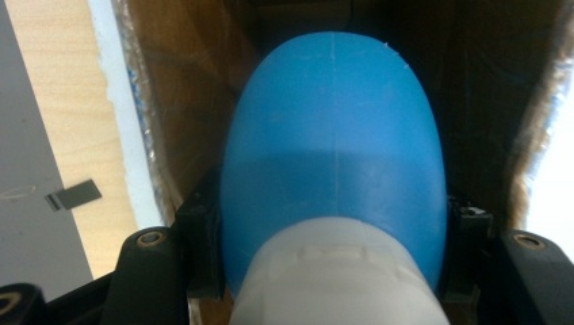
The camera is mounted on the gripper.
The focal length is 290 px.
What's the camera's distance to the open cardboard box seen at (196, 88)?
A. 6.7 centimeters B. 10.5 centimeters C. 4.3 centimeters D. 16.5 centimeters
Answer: B
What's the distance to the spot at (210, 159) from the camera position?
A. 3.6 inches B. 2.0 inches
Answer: A
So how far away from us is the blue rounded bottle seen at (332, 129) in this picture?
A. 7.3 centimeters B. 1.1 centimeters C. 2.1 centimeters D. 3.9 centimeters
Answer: A
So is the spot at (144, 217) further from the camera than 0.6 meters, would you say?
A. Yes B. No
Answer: B
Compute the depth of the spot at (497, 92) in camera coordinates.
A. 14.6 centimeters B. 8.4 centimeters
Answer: B
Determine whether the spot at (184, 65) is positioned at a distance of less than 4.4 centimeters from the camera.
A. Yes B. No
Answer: B
